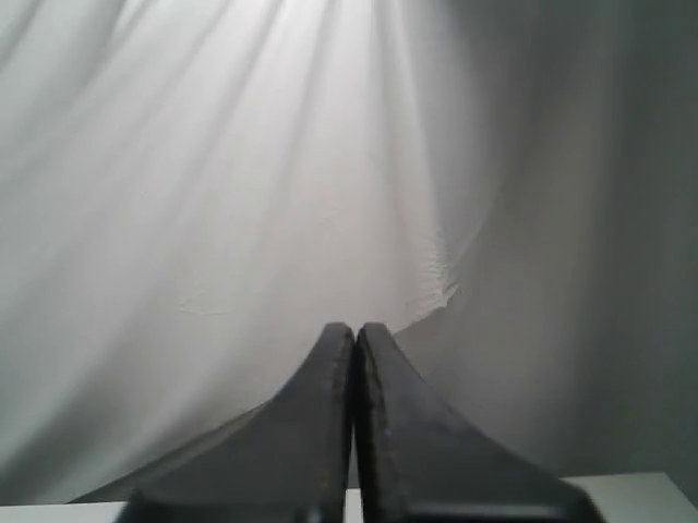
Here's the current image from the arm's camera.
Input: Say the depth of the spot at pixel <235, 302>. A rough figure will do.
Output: 0.96 m
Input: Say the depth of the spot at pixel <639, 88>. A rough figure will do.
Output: 0.82 m
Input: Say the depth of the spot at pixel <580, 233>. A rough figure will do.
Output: 0.88 m
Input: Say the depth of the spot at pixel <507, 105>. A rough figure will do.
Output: 0.87 m
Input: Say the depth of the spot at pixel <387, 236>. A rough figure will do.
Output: 0.92 m
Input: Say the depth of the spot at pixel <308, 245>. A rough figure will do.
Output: 0.93 m
